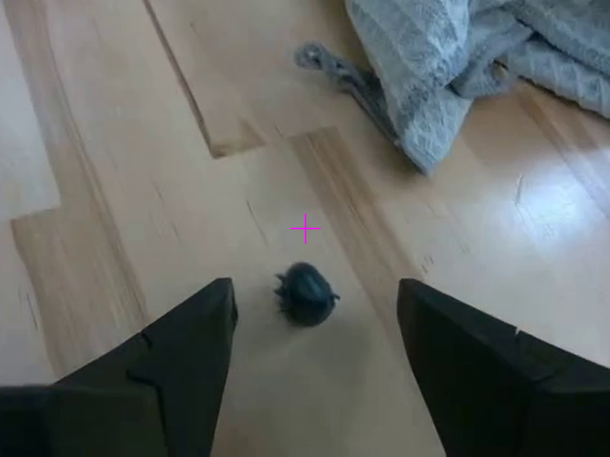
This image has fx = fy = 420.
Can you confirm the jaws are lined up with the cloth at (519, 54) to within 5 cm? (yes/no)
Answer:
No.
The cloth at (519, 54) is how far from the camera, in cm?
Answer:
16.2
